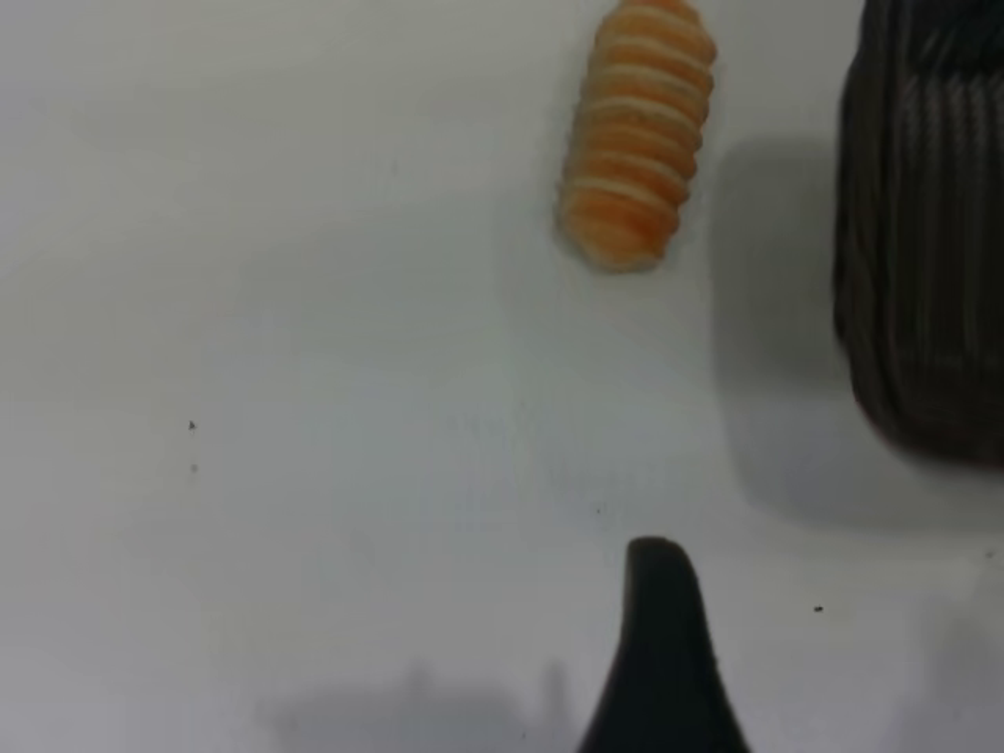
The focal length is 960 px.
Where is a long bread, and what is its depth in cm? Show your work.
Location: (636, 132)
Edges: (574, 120), (700, 147)
Size in the image = √((700 − 574)² + (147 − 120)²) = 129 px
Real size ≈ 6.4 cm
Distance from the camera = focal length × real size ÷ size in the image = 960 × 6.4 ÷ 129 = 47.6 cm
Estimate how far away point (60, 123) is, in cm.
49.0
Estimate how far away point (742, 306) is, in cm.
48.1
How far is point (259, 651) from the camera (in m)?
0.419
